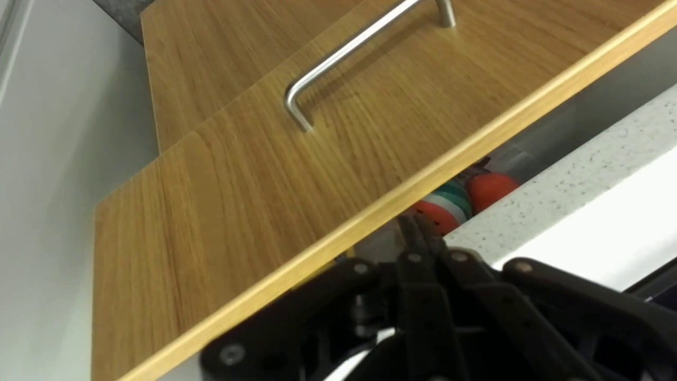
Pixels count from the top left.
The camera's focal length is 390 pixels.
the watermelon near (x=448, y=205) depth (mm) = 352
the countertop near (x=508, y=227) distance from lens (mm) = 210
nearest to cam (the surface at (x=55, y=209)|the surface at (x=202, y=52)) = surface at (x=55, y=209)
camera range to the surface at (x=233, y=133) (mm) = 272
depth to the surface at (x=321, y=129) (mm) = 235
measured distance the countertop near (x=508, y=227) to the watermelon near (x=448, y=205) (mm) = 143
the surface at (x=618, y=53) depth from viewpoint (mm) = 184
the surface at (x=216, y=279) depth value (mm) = 212
